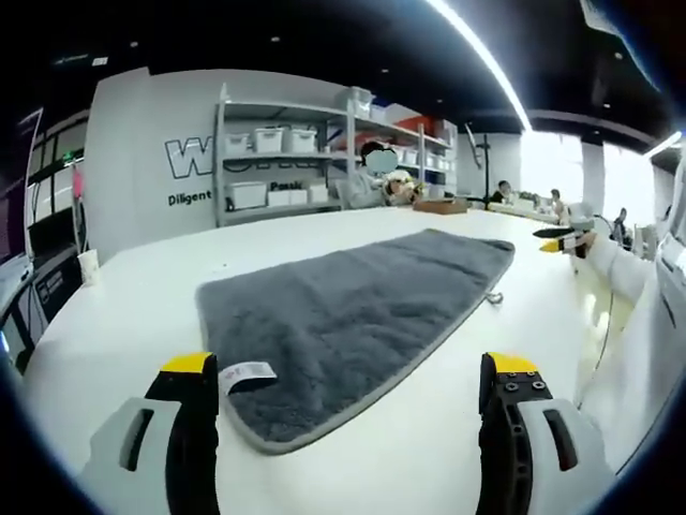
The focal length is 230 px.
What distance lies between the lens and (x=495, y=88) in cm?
254.4

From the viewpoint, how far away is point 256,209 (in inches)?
84.76

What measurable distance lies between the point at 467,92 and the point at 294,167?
11.496 feet

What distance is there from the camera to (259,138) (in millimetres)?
1853

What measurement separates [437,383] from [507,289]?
10.34 inches

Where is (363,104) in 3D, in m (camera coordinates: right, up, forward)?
(0.226, 2.022, 2.529)

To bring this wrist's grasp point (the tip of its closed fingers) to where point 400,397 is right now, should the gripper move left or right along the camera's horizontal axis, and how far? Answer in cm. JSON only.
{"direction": "right", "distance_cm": 4.6}

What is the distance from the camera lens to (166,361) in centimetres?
16.8

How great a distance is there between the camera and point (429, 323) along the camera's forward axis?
9.81 inches

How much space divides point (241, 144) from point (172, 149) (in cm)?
91.3

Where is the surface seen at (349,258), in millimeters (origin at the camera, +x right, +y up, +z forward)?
(6, -2, 481)

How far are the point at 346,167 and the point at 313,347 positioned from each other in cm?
331.7

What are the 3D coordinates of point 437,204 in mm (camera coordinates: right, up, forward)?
(548, 316, 1269)

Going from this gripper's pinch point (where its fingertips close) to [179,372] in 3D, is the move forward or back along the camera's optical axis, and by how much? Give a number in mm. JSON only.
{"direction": "back", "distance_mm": 54}

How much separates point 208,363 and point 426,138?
430.7 cm

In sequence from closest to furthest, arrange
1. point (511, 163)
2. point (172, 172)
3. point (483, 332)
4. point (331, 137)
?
point (483, 332) < point (172, 172) < point (331, 137) < point (511, 163)

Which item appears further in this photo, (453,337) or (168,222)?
(168,222)

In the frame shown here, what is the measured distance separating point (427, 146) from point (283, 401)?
499.7 cm

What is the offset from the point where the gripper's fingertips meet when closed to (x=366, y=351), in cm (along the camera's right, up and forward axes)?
(2.1, -4.2, 8.5)

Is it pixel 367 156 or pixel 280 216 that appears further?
pixel 280 216

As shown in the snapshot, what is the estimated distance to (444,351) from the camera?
8.09 inches

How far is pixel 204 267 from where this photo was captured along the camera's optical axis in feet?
1.464

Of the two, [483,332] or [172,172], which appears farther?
[172,172]

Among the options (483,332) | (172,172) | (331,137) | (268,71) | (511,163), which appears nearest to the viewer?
(483,332)

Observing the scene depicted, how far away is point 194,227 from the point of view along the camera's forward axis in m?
2.190

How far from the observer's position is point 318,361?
0.640 ft

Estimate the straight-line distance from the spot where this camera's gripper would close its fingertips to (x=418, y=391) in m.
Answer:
0.096
